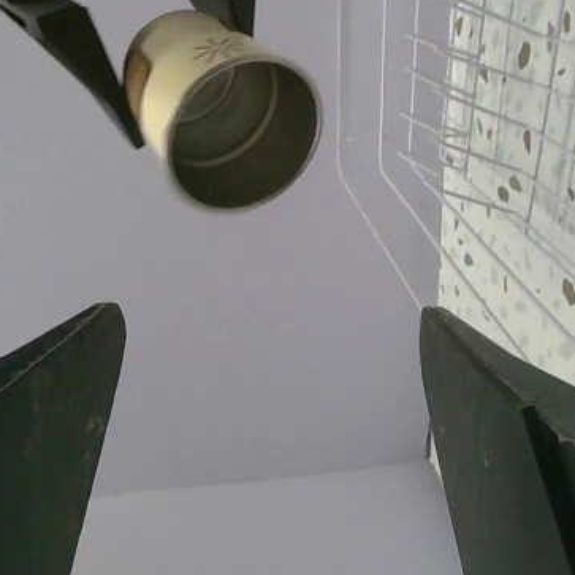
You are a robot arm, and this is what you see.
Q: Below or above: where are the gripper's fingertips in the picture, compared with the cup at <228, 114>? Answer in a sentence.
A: In the picture, the gripper's fingertips are below the cup at <228, 114>.
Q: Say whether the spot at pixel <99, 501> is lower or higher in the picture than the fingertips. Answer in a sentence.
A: The spot at pixel <99, 501> is lower in the picture.
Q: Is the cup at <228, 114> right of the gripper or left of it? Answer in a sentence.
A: For the cup at <228, 114>, it's left.
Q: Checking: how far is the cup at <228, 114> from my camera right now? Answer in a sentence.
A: The camera is 0.30 meters from the cup at <228, 114>.
